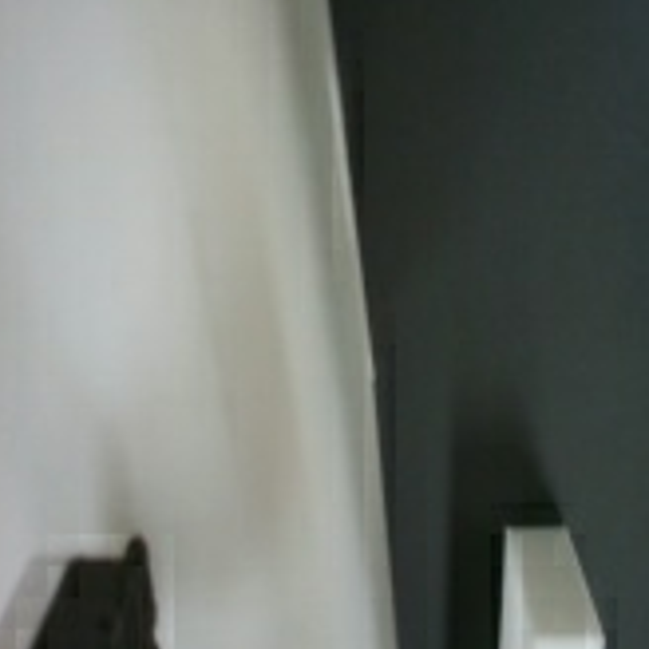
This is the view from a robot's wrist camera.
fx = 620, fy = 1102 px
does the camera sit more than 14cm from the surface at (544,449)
Yes
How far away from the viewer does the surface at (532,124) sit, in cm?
It's 17.3cm away.
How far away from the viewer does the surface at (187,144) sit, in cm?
Somewhere near 14.5cm.
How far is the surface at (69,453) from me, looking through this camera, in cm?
The surface at (69,453) sits about 19.7cm away.
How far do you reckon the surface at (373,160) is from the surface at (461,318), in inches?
Somewhere around 1.5in.
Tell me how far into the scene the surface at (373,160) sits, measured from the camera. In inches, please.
Around 6.9in.
